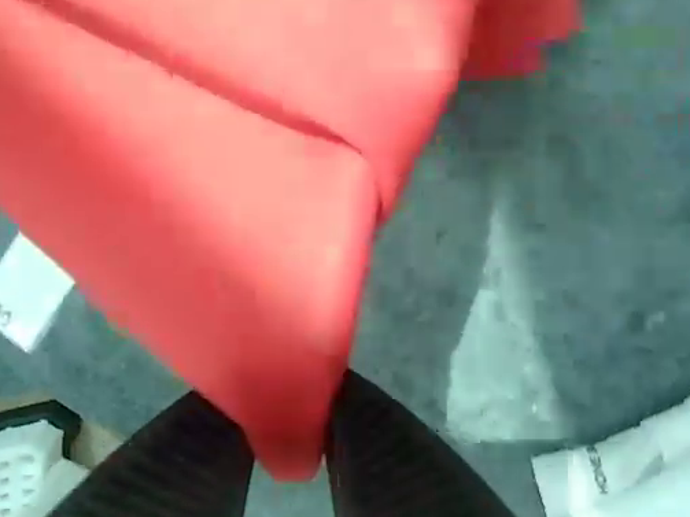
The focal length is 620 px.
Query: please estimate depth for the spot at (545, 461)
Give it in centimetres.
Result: 24.3 cm
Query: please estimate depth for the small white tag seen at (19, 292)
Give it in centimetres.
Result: 22.2 cm
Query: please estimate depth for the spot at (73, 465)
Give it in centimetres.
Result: 25.5 cm
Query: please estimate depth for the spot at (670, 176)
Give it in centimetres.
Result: 19.5 cm
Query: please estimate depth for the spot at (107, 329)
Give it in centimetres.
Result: 22.9 cm
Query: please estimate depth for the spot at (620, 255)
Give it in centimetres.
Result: 20.8 cm
